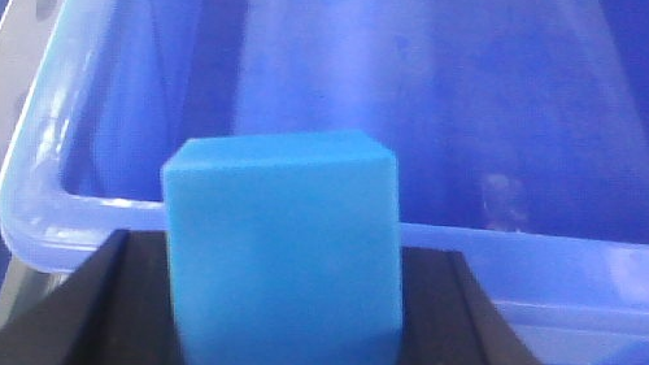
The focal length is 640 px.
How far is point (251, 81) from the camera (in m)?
0.419
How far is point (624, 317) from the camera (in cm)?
17.7
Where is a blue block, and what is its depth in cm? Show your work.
Position in the image: (284, 250)
Edge pixels: (170, 264), (400, 252)
Apparent size = √((400 - 170)² + (264 - 252)²) = 230 px
True size ≈ 3.4 cm
Distance = focal length × true size / apparent size = 640 × 3.4 / 230 = 9.5 cm
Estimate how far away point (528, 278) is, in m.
0.179
